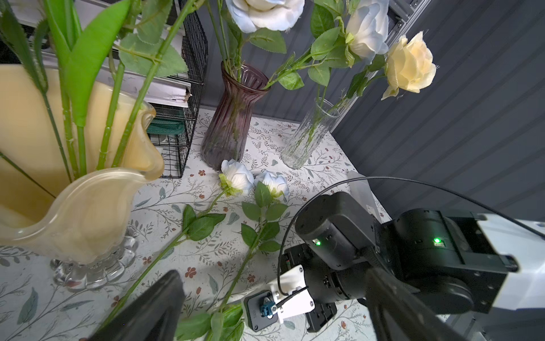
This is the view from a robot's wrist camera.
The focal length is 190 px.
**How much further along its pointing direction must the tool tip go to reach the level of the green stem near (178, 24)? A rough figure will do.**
14 centimeters

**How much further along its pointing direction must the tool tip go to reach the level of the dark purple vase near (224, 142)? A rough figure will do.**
34 centimeters

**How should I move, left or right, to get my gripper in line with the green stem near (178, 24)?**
left

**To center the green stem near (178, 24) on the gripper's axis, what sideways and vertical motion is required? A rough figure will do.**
left: 8 centimeters, then up: 12 centimeters

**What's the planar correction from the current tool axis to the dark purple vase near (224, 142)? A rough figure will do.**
left: 11 centimeters, then down: 5 centimeters

